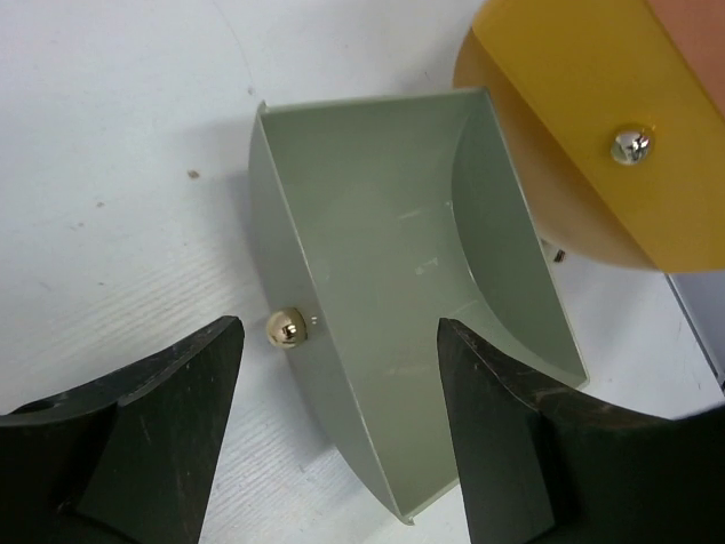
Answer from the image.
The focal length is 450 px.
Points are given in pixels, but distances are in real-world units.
Say how far the spot at <608, 353> is from the spot at <423, 292>. -> 21.3 centimetres
camera to the spot at <196, 526> distance pls -> 10.9 centimetres
farther from camera: the spot at <608, 353> or the spot at <183, 80>? -> The spot at <608, 353>
How far away does the spot at <412, 71> sit from the point where this was shot? -> 37.0 centimetres
does the spot at <222, 390> sit further than 20 centimetres away from the lens
True or false? -> False
camera to the spot at <342, 82> distance pls -> 33.7 centimetres
how far between the spot at <196, 526> and the spot at <412, 71> -> 35.6 centimetres
